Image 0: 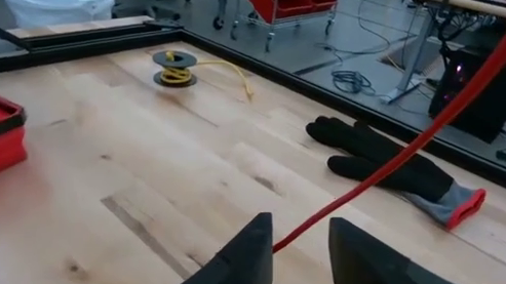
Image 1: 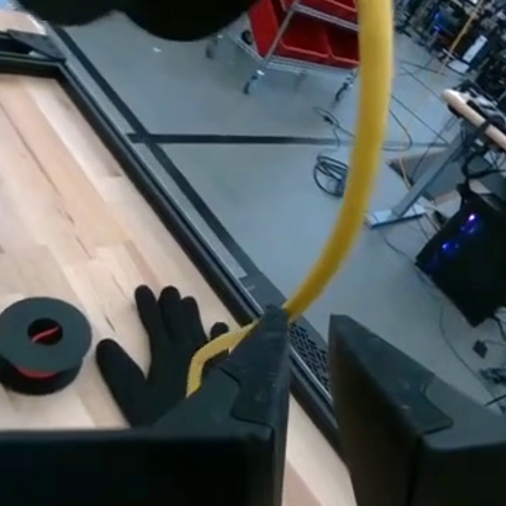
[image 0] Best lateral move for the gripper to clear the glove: left.
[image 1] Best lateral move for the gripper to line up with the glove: left.
